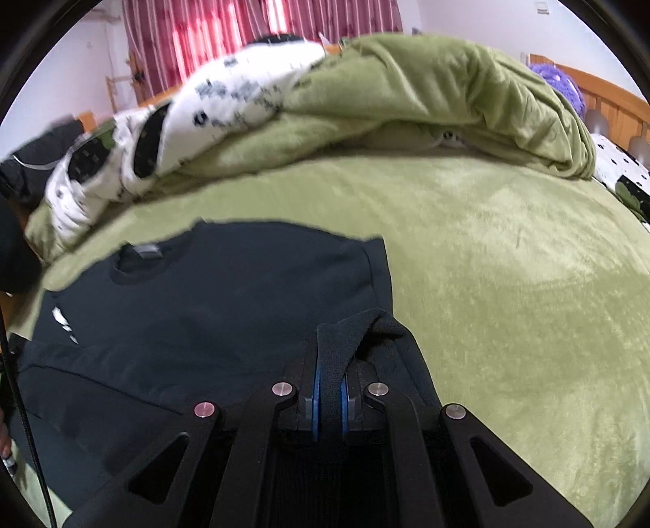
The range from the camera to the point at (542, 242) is 205 mm.
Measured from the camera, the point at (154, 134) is 323 mm away.
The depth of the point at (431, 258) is 208 mm.
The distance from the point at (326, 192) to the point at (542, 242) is 275 mm.
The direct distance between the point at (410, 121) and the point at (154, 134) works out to 481 mm.
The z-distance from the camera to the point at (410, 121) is 387 mm.
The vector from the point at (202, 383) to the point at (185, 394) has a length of 16 mm.
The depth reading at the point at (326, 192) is 313 mm.
